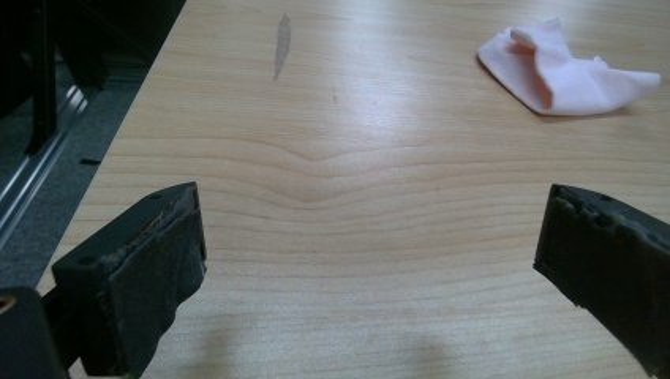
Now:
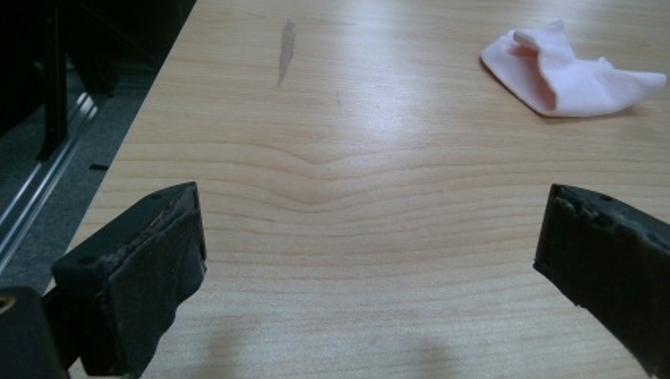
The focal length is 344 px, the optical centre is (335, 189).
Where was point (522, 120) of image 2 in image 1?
[518, 118]
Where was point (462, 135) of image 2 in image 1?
[459, 132]
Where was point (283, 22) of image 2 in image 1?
[279, 17]
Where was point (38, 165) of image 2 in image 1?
[26, 159]
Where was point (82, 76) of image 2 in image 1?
[72, 69]
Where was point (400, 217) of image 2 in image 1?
[397, 214]
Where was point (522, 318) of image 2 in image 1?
[519, 316]
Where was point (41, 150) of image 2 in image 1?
[30, 144]
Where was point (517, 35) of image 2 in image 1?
[514, 33]
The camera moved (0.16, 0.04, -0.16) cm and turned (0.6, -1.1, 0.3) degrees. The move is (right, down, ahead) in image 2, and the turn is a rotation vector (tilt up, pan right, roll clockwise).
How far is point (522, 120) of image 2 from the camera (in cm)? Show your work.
Match in image 1: (518, 118)
Lens distortion: small
With the camera's turn undone = (518, 118) rotated by (-0.6, 1.1, -0.3) degrees = (526, 120)
Shift in x = 526 - 522 = 4 px, too small to triangulate
Depth ≈ 20.8 cm
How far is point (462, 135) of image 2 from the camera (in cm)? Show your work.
Match in image 1: (459, 132)
Lens distortion: small
With the camera's turn undone = (459, 132) rotated by (-0.6, 1.1, -0.3) degrees = (466, 135)
Shift in x = 466 - 462 = 4 px, too small to triangulate
Depth ≈ 19.2 cm
